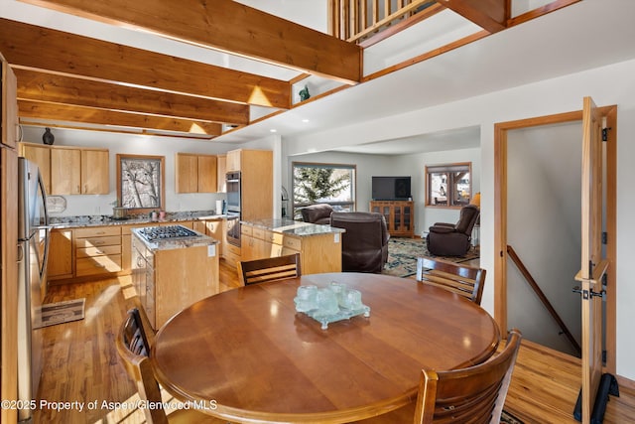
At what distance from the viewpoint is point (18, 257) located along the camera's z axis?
188 cm

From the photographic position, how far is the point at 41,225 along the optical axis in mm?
2914

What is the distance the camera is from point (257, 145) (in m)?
6.33

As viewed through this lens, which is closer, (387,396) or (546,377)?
(387,396)

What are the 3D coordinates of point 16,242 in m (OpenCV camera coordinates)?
(-1.72, 0.18, 1.84)

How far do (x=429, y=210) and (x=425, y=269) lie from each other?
744cm

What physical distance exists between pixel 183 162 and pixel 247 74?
11.4 ft

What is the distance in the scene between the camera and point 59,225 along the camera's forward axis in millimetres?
4922

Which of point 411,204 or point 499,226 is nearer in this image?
point 499,226

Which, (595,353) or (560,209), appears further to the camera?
(560,209)

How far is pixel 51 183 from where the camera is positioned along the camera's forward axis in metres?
5.01

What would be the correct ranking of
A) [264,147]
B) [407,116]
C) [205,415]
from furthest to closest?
1. [264,147]
2. [407,116]
3. [205,415]

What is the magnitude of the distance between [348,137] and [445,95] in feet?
6.11

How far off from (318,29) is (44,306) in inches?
177

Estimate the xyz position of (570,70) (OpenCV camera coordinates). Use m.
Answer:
(1.92, -1.07, 2.45)

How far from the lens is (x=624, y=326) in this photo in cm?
237

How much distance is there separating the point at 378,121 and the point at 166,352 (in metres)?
3.79

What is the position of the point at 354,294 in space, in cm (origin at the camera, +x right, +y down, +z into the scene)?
(19, 42, 165)

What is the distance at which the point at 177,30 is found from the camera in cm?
190

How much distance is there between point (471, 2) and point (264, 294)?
1896mm

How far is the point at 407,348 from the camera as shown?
49.2 inches

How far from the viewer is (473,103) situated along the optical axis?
3.18 m

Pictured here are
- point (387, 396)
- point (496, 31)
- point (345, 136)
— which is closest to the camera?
point (387, 396)
